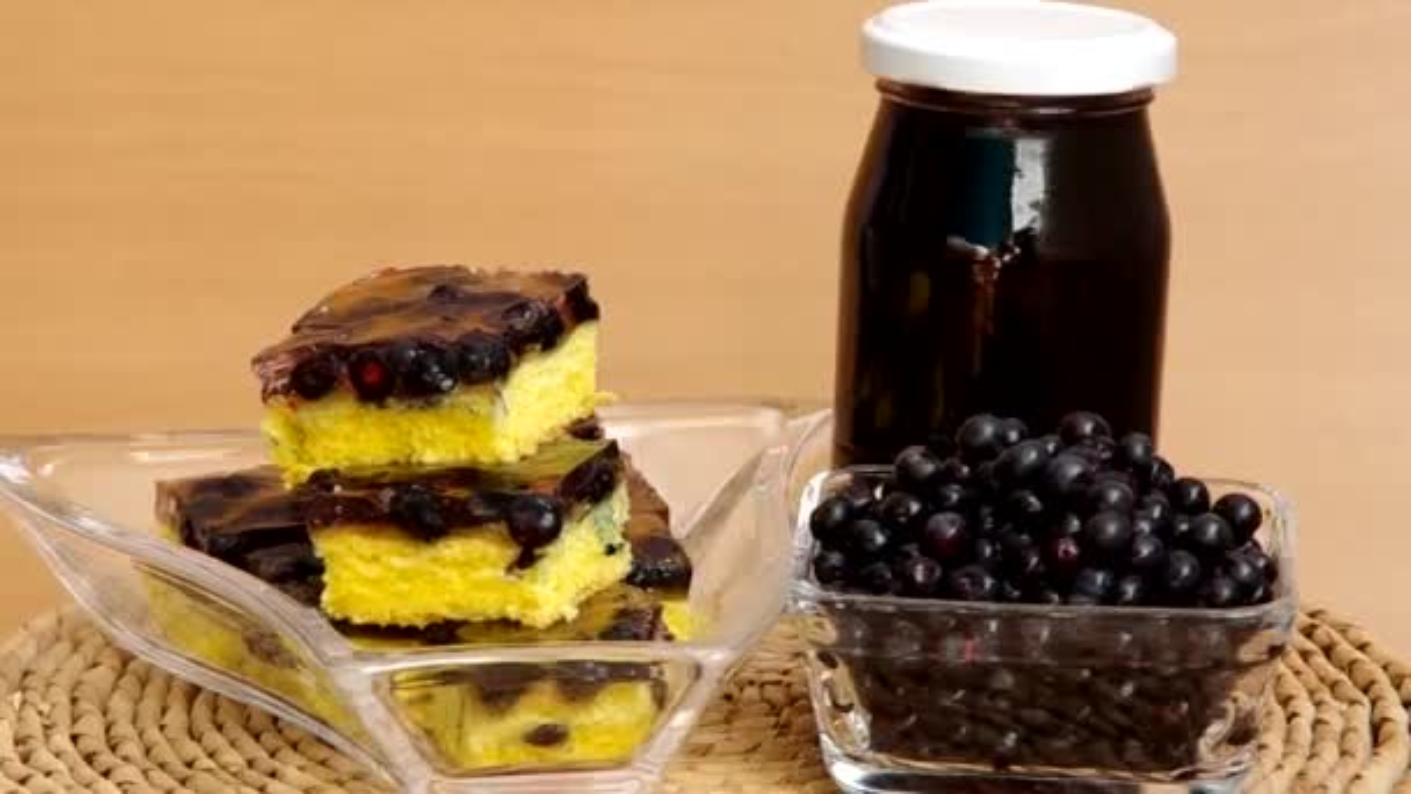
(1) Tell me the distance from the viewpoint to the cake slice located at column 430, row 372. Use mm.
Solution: about 775 mm
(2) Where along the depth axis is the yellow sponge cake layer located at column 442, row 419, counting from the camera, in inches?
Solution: about 31 in
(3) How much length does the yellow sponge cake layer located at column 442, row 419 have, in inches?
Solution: about 3 in
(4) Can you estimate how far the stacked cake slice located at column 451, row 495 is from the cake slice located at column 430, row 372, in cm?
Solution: about 3 cm
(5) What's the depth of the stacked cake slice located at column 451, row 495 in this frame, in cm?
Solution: about 76 cm
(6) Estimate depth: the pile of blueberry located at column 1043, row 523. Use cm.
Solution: about 75 cm
